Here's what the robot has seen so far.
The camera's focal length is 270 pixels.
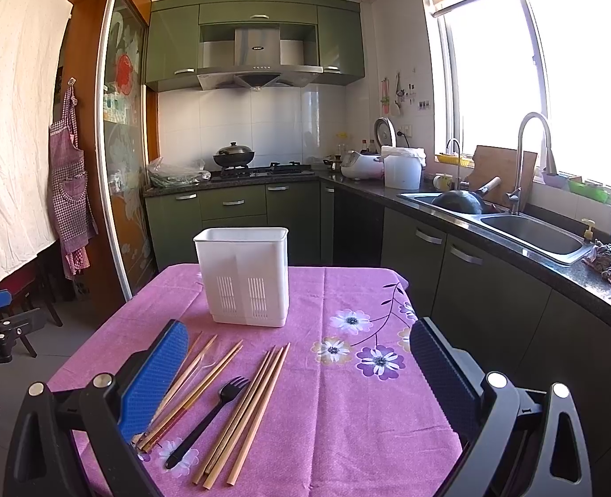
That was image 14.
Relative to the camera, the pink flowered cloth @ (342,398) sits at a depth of 1.0 feet.
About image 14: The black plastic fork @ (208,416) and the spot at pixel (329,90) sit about 8.5 feet from each other.
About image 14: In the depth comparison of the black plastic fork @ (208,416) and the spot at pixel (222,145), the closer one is the black plastic fork @ (208,416).
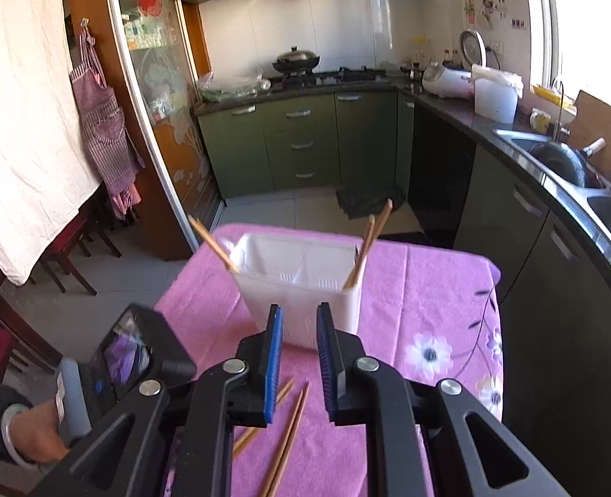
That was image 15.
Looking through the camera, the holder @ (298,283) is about 0.8 feet away.
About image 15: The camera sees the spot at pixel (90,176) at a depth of 3.2 feet.
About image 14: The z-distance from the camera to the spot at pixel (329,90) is 7.3 feet.
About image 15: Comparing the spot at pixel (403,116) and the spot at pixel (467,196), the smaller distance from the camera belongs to the spot at pixel (467,196).
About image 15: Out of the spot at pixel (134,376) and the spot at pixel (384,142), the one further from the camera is the spot at pixel (384,142).
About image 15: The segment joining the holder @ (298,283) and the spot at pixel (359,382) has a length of 0.6 feet.
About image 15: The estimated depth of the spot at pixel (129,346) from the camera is 0.5 feet.
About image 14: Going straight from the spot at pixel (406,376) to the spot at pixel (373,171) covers 4.7 feet.
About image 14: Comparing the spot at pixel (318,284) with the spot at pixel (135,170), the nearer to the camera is the spot at pixel (318,284).
